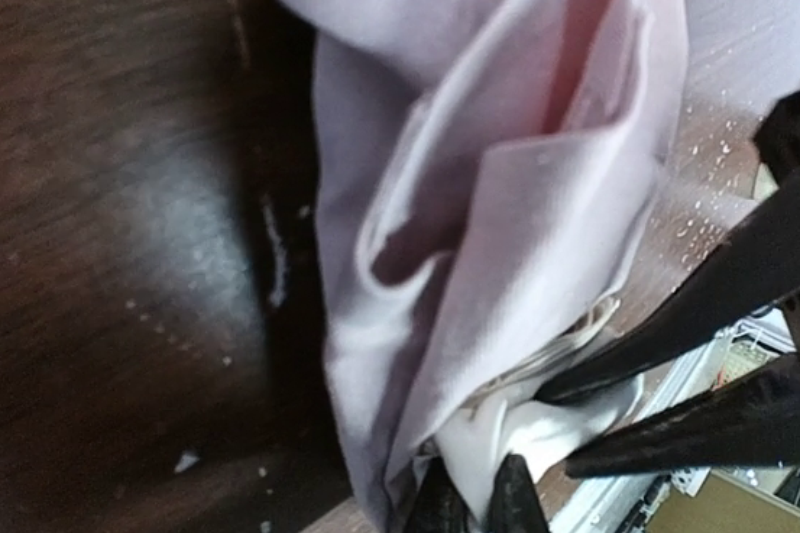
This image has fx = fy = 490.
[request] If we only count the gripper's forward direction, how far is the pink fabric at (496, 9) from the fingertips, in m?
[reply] about 0.005 m
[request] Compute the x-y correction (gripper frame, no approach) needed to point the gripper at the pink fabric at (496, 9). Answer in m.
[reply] right by 0.002 m; up by 0.087 m
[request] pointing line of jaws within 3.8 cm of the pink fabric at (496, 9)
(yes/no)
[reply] no
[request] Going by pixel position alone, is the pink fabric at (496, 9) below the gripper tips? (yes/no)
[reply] no
